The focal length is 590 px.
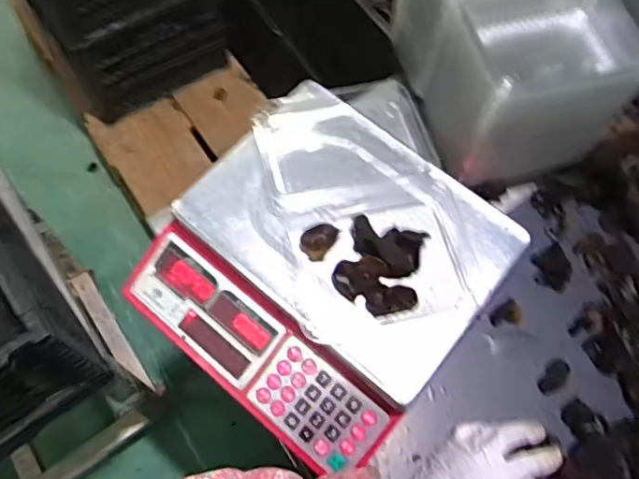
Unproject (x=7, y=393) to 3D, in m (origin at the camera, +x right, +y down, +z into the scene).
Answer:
(-0.347, 0.170, 0.665)

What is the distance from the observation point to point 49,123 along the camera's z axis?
5.349ft

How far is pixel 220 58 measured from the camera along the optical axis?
1.513 metres

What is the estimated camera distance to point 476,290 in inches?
22.50

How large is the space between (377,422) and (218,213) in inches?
9.76

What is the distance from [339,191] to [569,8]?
33.3 centimetres

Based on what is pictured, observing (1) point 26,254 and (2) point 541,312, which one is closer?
(2) point 541,312

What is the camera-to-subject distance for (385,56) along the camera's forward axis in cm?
91.3

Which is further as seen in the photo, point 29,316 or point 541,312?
point 541,312

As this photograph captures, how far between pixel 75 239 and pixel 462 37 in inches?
46.93

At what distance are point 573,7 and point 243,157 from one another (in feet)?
1.308

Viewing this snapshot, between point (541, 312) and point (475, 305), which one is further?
point (541, 312)

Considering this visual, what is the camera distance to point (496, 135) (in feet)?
2.041

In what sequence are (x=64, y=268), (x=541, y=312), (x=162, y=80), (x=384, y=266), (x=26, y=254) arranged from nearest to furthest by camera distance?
(x=384, y=266), (x=541, y=312), (x=26, y=254), (x=64, y=268), (x=162, y=80)

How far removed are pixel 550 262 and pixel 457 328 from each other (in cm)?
20.3

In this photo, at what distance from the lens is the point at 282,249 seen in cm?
57.4

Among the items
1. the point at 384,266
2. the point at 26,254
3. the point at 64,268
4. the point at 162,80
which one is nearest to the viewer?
the point at 384,266

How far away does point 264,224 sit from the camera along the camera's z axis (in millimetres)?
585

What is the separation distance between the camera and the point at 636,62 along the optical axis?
0.586 meters

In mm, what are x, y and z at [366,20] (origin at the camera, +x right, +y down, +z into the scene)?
(73, -344, 907)

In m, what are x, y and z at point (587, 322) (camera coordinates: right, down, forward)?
(0.294, 0.090, 0.667)

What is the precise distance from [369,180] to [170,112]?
100.6cm

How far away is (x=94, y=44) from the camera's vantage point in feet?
4.036
